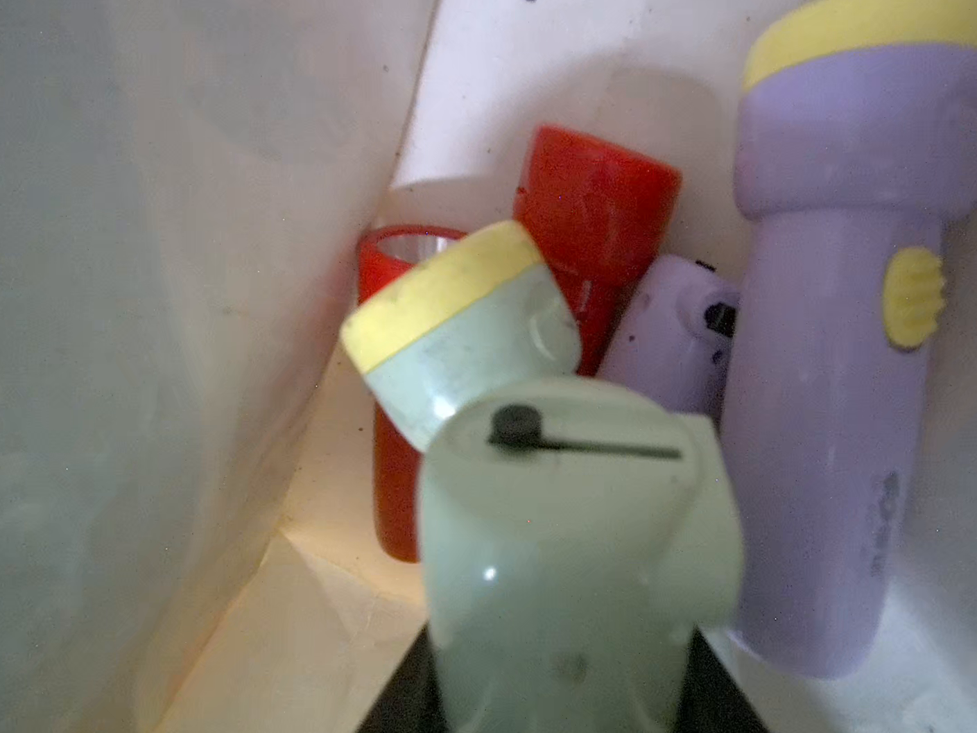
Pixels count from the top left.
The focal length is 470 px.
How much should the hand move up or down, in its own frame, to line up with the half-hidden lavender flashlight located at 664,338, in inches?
You'd move 1.4 inches up.
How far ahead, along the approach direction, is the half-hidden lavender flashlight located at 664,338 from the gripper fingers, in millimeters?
About 52 millimeters.
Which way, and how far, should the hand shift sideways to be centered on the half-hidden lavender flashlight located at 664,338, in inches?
Approximately 1.1 inches right.
